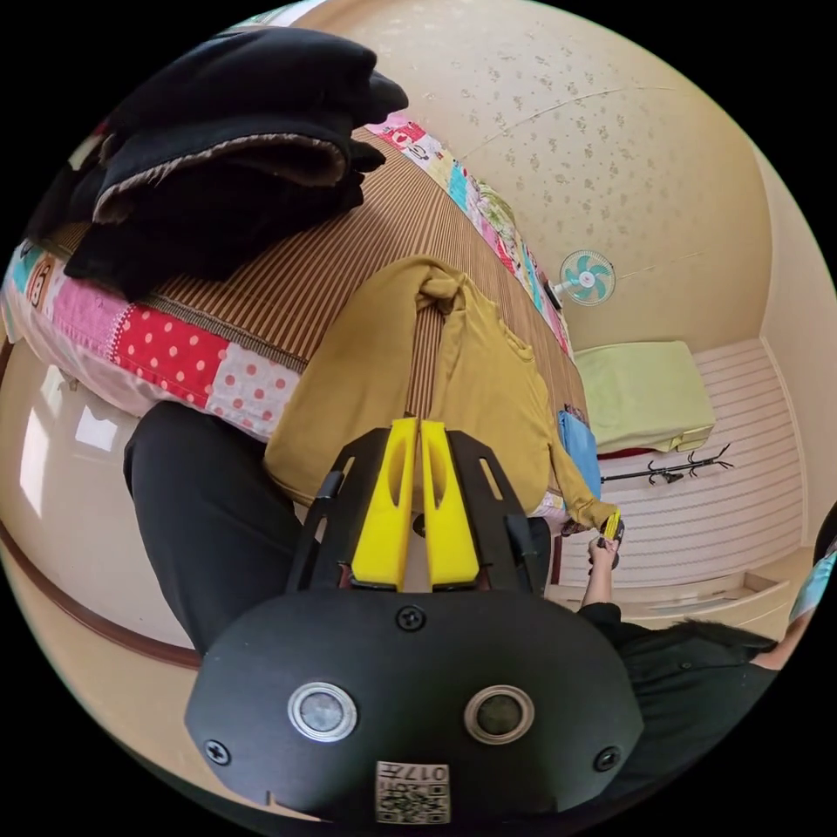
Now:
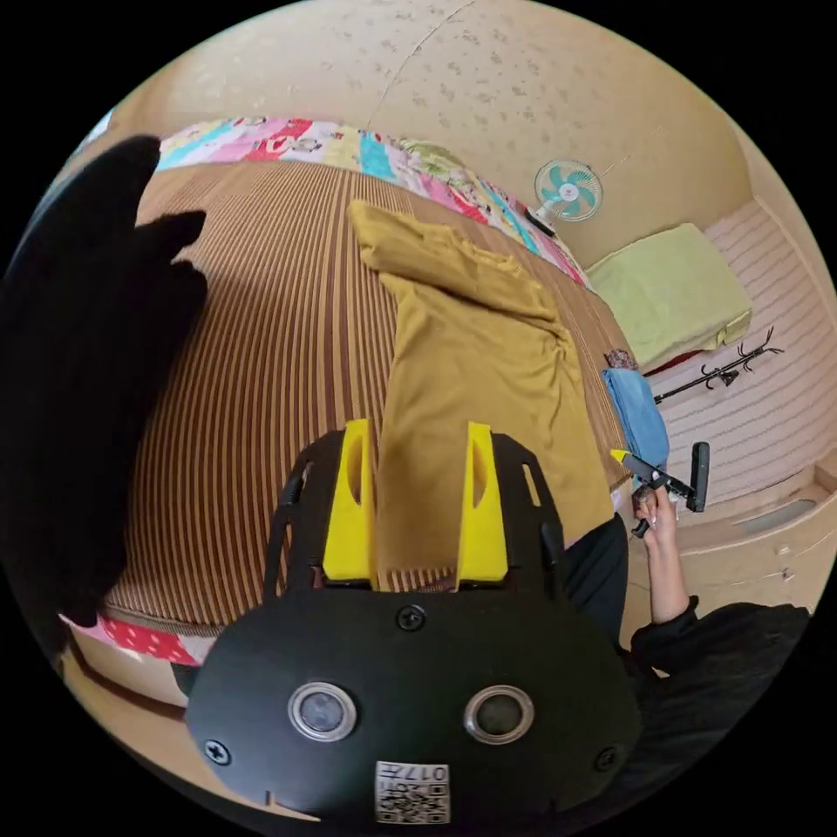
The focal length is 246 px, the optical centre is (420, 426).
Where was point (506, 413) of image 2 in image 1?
[488, 374]
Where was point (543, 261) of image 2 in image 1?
[543, 320]
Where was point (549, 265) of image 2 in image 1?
[546, 326]
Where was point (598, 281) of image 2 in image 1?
[582, 363]
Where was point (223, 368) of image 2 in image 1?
[356, 244]
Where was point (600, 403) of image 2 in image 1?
[551, 427]
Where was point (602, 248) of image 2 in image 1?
[595, 338]
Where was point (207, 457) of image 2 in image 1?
[334, 271]
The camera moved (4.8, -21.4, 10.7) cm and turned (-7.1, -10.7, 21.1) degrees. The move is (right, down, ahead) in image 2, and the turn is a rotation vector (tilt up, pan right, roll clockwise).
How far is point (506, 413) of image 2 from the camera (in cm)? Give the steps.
Same point in image 1: (488, 374)
Lens distortion: small
Without the rotation = (488, 374) rotated by (7.1, 10.7, -21.1) degrees = (511, 304)
Shift in y = 304 - 413 = -109 px
Pixels from centre = 304 - 426 = -122 px
Depth = (focal length * move down - pixels from centre * move ahead) / shift = (246 * (-21.4) - (-122) * 10.7) / (-109) = (-5264.4 - (-1305.4)) / (-109) = -3959 / (-109) = 36.3 cm
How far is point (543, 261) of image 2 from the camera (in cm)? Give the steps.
Same point in image 1: (543, 320)
Lens distortion: too large to triangulate
Depth: about 80.1 cm
